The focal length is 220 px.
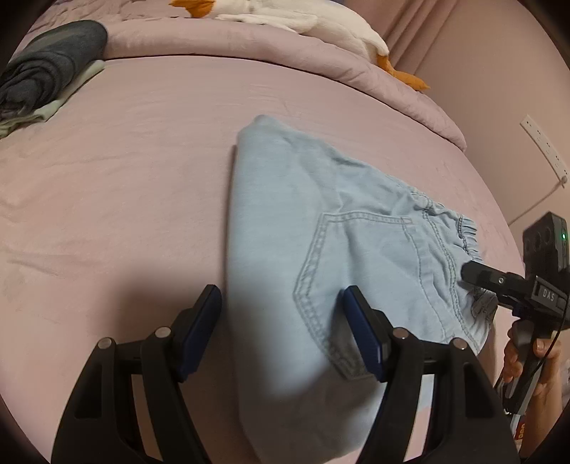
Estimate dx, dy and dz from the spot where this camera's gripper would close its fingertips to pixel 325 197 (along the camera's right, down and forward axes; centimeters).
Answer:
(2.7, -5.8, 1.3)

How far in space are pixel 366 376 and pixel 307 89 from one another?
1.268ft

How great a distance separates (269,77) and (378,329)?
0.37 m

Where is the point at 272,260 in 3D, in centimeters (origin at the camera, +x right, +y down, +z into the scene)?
(-0.6, 1.3, 10.8)

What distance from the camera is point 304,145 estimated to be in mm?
156

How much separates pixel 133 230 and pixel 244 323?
0.280ft

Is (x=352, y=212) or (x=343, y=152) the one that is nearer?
(x=352, y=212)

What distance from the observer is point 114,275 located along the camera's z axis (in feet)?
0.30

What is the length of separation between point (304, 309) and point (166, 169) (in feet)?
0.44

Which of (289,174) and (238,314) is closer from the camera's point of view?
(238,314)

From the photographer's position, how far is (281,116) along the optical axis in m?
0.23

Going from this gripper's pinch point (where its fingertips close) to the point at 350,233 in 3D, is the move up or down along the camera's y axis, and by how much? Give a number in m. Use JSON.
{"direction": "up", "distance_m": 0.034}

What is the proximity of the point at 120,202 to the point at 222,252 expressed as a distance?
79mm

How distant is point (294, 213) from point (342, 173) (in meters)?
0.07

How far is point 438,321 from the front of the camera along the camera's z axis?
12.1cm

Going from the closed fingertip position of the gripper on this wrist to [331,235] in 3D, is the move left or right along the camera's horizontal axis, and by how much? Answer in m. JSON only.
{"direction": "right", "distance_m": 0.028}

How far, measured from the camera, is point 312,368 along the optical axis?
8.9cm

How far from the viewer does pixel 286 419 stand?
0.07 meters

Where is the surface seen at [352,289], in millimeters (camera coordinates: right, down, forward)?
(34, 28, 103)

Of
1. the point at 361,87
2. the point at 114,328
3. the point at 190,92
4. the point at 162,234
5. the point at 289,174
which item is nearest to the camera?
the point at 114,328

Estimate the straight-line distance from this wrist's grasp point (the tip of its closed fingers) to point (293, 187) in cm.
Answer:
6.3

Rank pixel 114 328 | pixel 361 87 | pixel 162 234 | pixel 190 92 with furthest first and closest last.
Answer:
pixel 361 87 > pixel 190 92 > pixel 162 234 > pixel 114 328

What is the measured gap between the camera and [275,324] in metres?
0.09

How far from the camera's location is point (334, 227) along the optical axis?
135 millimetres

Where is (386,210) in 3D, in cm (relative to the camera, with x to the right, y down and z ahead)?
(8.2, -1.8, 16.2)

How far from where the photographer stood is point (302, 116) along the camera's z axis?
245mm

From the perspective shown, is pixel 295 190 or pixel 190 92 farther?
pixel 190 92
